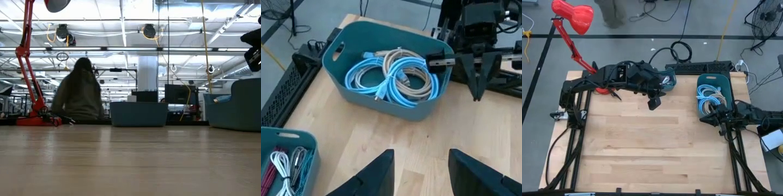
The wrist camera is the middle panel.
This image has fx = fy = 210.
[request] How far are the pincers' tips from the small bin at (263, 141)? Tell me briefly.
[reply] 16.8 in.
